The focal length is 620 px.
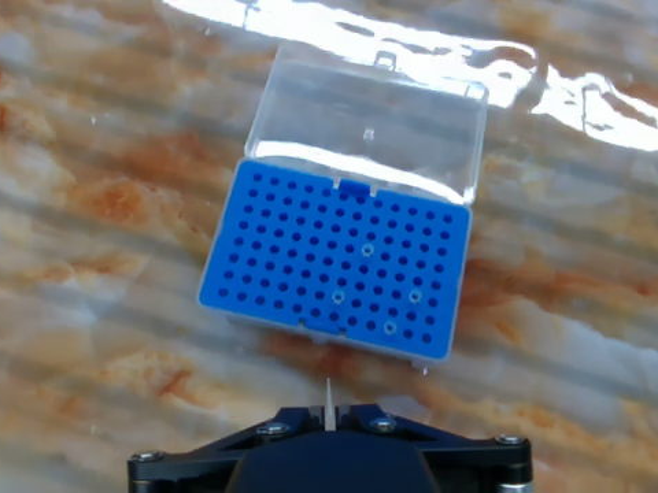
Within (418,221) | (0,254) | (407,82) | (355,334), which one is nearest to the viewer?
(355,334)

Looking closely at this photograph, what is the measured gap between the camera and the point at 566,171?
36.4 centimetres

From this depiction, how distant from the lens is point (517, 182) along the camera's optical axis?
361 mm

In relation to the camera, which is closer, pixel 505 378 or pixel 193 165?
pixel 505 378

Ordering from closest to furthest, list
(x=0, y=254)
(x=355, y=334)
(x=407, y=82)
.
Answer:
(x=355, y=334) < (x=0, y=254) < (x=407, y=82)

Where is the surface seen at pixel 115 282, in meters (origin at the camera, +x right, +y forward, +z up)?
(-0.113, 0.331, -0.019)

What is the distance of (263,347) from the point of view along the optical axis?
0.322 m

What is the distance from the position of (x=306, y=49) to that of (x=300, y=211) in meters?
0.128

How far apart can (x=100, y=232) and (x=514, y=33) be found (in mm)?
280

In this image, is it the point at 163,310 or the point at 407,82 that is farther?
the point at 407,82

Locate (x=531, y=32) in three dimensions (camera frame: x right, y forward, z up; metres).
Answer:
(0.129, 0.398, 0.137)

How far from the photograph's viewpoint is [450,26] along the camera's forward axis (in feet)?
1.300

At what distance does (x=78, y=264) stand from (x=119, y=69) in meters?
0.125

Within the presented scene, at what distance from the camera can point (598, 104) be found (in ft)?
1.250

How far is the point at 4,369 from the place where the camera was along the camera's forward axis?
0.313m

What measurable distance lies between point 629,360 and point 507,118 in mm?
155

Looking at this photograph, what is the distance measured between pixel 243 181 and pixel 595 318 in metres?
0.202

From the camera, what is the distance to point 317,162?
359mm

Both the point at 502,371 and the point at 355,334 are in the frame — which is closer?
the point at 355,334

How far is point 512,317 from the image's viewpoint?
13.12 inches

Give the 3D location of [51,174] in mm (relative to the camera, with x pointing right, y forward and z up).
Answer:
(-155, 351, 40)

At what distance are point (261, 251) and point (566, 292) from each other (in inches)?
6.66

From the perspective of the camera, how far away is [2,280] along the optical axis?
0.329 m
